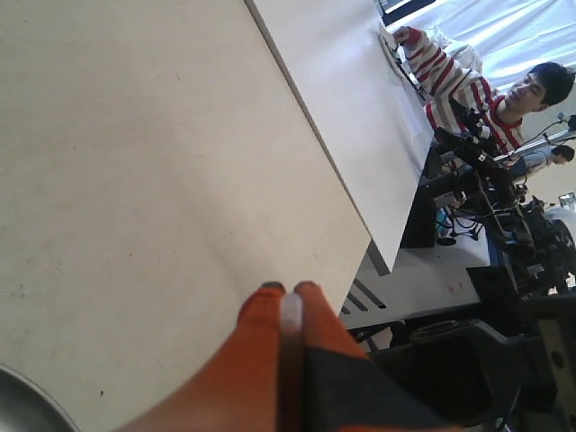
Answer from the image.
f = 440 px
From where the picture was taken, the spot at (261,233) is about 55 cm away.
Looking through the camera, the person at (487,99) is about 185 cm away.
The distance from the camera to the spot at (206,35) is 63 cm.
Along the camera's viewing axis, the spot at (161,337) is 36 cm out.
